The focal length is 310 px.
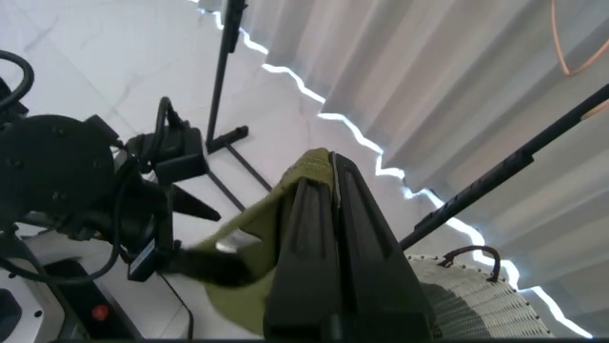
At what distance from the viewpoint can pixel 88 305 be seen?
581 millimetres

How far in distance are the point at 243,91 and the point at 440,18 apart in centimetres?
89.4

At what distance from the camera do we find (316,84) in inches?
63.82

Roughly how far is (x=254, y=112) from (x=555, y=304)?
1.611 m

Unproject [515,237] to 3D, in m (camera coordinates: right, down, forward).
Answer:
(0.914, 0.281, 1.298)

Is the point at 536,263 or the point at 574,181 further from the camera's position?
the point at 536,263

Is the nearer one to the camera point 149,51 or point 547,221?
point 547,221

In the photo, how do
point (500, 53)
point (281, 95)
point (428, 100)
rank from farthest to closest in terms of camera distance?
point (281, 95), point (428, 100), point (500, 53)

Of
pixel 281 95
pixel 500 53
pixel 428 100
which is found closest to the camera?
pixel 500 53

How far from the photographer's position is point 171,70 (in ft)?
4.627

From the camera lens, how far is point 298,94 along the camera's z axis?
1.619 meters

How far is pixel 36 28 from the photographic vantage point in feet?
4.197

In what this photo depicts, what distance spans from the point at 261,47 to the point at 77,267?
4.774 feet

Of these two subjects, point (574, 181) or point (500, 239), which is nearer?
point (574, 181)

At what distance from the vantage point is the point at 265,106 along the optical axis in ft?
4.882

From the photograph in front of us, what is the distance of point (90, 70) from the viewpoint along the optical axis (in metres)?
1.248

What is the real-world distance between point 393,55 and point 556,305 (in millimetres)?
1322

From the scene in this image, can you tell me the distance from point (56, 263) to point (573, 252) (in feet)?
5.481

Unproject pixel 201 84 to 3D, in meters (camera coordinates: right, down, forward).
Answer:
(-0.464, -0.405, 1.422)

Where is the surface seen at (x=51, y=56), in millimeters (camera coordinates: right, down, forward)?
(-1001, -462, 1219)

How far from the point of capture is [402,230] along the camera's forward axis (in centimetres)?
132.4

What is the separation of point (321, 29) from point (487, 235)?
1241 millimetres

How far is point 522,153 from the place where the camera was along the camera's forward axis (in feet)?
1.677
